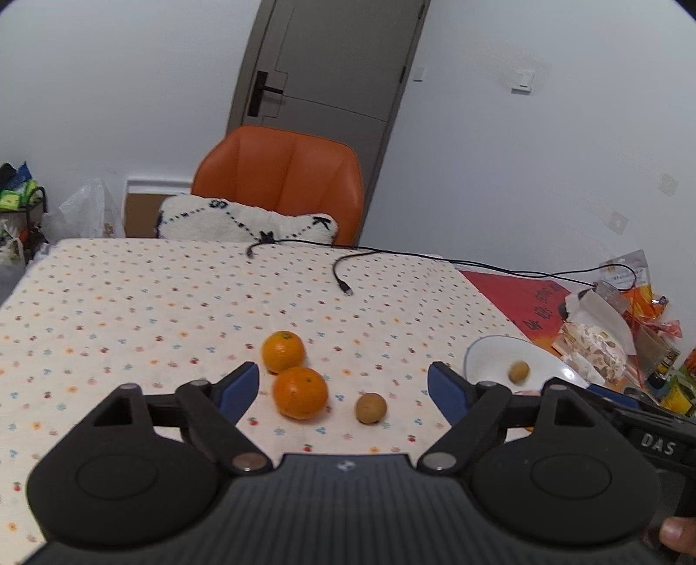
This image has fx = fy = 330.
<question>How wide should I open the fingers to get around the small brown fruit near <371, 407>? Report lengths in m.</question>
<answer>0.027 meters</answer>
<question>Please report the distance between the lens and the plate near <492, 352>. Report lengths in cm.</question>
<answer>34.4 centimeters</answer>
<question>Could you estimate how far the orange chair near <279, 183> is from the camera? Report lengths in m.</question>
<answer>0.884 meters</answer>
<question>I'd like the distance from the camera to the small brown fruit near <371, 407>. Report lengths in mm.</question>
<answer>249 millimeters</answer>
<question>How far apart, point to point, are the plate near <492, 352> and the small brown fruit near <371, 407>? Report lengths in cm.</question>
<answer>17.8 centimeters</answer>
